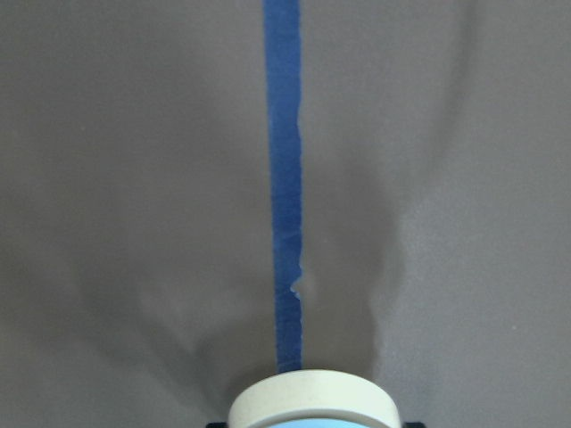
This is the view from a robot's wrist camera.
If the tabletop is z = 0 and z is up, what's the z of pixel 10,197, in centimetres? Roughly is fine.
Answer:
0
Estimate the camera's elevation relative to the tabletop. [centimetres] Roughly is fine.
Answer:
13
